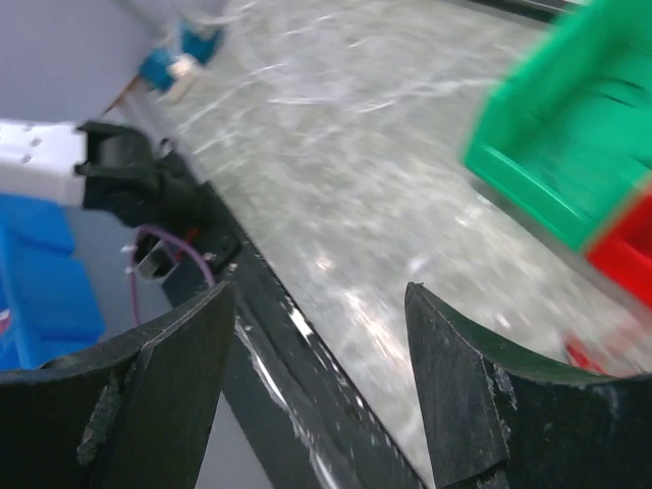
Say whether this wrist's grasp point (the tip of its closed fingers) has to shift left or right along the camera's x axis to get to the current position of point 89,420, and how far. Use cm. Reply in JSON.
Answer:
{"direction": "left", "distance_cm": 3.3}

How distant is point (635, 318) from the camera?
28.6cm

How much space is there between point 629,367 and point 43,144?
0.504 meters

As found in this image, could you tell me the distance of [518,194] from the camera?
0.310 metres

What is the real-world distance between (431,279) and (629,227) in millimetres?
151

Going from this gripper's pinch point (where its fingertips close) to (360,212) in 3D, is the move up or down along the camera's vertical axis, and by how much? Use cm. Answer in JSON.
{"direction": "up", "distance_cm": 4.9}

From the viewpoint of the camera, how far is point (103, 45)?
58.1cm

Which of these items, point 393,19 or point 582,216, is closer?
point 582,216

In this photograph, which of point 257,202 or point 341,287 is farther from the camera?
point 257,202

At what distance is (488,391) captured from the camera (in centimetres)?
6.9

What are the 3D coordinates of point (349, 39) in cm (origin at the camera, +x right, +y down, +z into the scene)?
(1.9, -24.3, 47.5)

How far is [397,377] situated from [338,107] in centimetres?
29.5

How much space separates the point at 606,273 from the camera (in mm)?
274

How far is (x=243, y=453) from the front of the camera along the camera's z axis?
1.264 feet

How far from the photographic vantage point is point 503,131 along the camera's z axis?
336mm

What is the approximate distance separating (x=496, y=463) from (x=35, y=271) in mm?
571

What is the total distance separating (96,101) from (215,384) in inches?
26.18

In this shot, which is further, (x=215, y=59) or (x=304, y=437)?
(x=215, y=59)

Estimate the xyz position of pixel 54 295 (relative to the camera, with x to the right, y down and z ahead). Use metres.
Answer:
(-0.338, 0.065, 0.480)

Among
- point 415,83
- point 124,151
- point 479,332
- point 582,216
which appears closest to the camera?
point 479,332

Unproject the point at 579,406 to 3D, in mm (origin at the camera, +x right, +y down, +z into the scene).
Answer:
(28, 19, 45)

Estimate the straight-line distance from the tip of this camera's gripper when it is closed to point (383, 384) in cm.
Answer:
23.2

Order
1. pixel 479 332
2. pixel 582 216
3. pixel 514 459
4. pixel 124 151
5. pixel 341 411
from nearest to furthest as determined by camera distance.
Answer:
1. pixel 514 459
2. pixel 479 332
3. pixel 582 216
4. pixel 341 411
5. pixel 124 151

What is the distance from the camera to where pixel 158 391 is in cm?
8.6

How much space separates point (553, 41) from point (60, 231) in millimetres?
642

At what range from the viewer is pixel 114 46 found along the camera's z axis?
59.1 centimetres

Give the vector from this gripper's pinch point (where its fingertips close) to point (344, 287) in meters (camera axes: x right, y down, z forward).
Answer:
(0.016, 0.026, 0.242)
